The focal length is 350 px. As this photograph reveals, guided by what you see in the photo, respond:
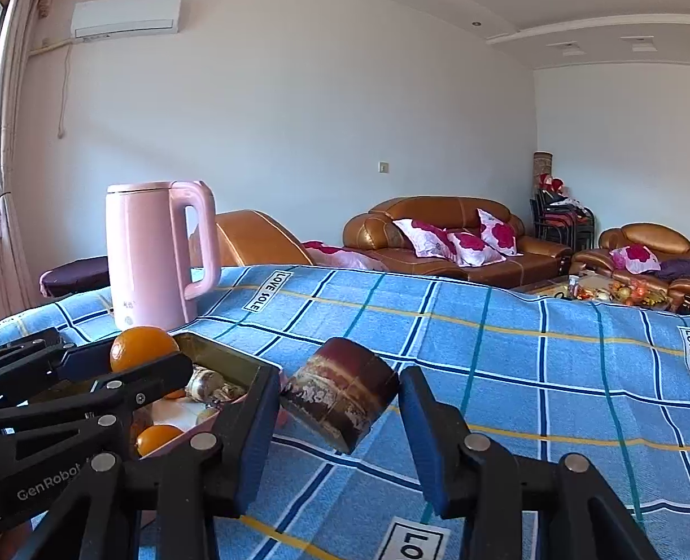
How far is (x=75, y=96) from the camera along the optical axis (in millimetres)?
1555

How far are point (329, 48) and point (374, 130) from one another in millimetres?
810

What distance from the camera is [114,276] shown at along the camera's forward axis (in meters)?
0.43

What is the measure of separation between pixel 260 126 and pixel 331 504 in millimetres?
2520

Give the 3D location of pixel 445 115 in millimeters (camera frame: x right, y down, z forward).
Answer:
(994, -1621, 3054)

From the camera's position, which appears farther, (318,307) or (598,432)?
(318,307)

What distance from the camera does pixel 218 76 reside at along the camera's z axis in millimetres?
2043

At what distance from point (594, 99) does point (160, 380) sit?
4.76 metres

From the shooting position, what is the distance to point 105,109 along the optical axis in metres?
1.70

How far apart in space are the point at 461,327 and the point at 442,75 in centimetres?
341.1

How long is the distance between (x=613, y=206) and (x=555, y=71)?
6.278 ft

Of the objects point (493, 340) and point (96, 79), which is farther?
point (96, 79)

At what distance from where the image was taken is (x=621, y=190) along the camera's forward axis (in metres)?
2.93

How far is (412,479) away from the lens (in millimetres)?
211

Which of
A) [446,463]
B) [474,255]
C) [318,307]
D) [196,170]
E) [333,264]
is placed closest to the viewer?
[446,463]

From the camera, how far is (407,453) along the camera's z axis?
237 millimetres

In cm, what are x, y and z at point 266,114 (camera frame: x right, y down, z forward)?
(-56.6, -121.3, 229.0)

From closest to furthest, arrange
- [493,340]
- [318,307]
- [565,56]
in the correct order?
1. [493,340]
2. [318,307]
3. [565,56]

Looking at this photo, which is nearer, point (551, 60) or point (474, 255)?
point (474, 255)

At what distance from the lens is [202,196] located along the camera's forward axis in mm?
432

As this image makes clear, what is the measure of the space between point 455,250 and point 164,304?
2290 millimetres

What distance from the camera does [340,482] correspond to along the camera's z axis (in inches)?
8.20

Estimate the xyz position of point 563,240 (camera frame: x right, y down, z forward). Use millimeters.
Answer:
(2406, -441, 3253)
